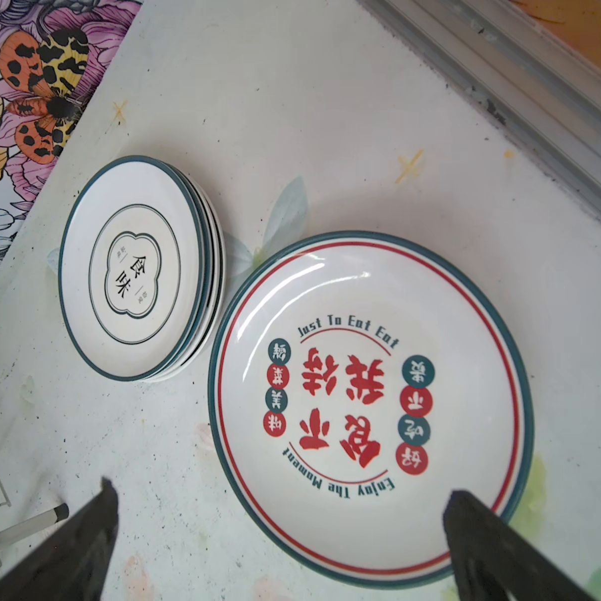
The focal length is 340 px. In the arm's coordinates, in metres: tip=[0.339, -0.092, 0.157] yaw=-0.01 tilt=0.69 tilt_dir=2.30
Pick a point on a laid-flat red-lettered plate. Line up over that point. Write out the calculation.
Laid-flat red-lettered plate: at (373, 396)
Spot straight below the gripper: (383, 407)
Offset right in the picture ≈ -0.006 m
Offset up in the picture ≈ 0.006 m
Picture right, in the arm's axes = (cos(yaw), sin(yaw)) = (cos(-0.01), sin(-0.01)) = (1.000, -0.010)
Picture up, in the arm's axes = (-sin(yaw), cos(yaw)) = (0.010, 1.000)
Move = offset right × picture right + offset up × picture up = -0.006 × (1.000, -0.010) + 0.006 × (0.010, 1.000) = (-0.006, 0.006) m
Goal = tip + move = (0.339, -0.092) + (-0.006, 0.006) = (0.333, -0.086) m
Distance to move = √((-0.006)² + 0.006²) = 0.008 m
Lined up before moving (within 0.02 m)? 0.008 < 0.02, so yes
